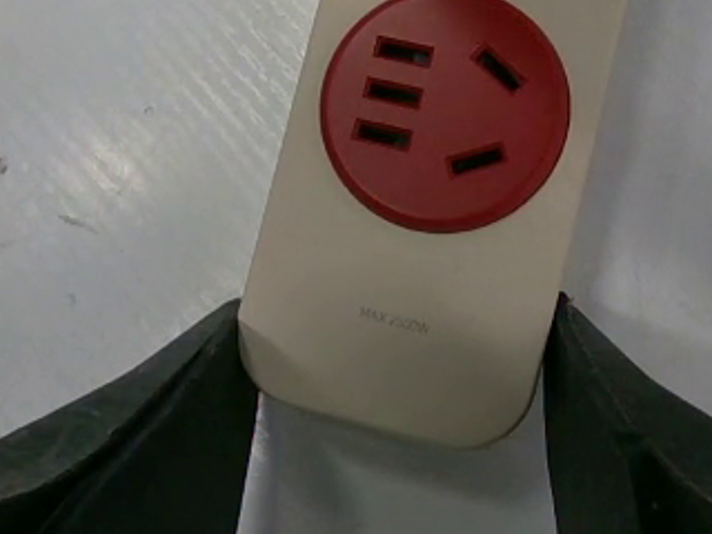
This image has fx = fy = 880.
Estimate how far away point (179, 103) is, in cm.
16.4
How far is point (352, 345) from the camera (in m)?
0.129
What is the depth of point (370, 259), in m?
0.129
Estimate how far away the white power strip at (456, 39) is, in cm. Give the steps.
Actual size ≈ 4.5 cm
Opposite edges: (322, 6), (609, 78)
Size in pixels = √((609 - 322)² + (78 - 6)²) = 296 px
Depth = focal length × actual size / size in pixels = 880 × 4.5 / 296 = 13.4 cm
